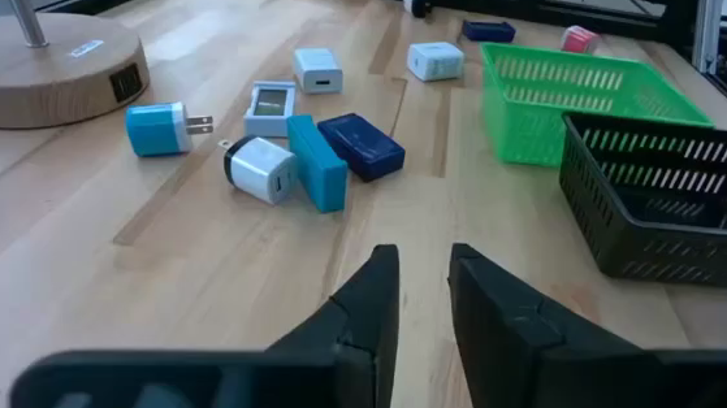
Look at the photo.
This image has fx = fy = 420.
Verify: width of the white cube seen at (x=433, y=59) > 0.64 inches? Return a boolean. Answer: True
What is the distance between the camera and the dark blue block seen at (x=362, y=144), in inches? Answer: 11.5 inches.
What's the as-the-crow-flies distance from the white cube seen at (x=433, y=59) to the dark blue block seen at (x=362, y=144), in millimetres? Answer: 163 millimetres.
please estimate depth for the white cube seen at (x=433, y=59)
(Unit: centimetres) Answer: 40.9 centimetres.
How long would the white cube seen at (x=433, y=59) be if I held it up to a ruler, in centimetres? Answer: 5.6 centimetres.
